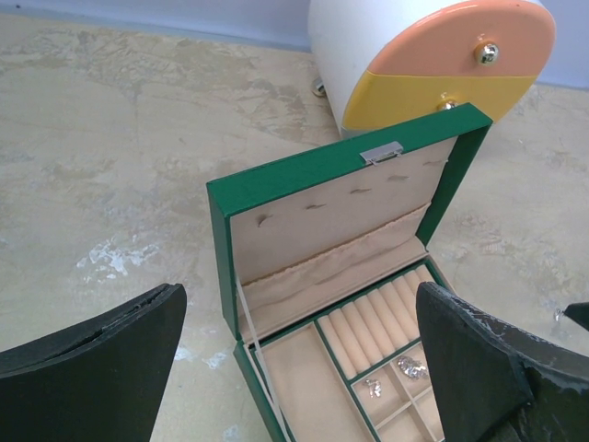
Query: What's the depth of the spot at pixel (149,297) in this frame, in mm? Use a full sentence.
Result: The depth of the spot at pixel (149,297) is 124 mm.
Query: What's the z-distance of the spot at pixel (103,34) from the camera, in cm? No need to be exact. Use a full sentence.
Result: The spot at pixel (103,34) is at a depth of 56 cm.
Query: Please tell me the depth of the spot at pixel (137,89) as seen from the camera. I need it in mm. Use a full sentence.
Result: In this image, the depth of the spot at pixel (137,89) is roughly 526 mm.
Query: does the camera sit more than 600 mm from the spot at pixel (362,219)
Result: Nope.
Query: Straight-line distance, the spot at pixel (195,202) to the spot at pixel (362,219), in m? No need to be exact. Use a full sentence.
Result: Measured in 3D, the distance from the spot at pixel (195,202) to the spot at pixel (362,219) is 0.21 m.
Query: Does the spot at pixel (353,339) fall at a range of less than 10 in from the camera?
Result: Nope.
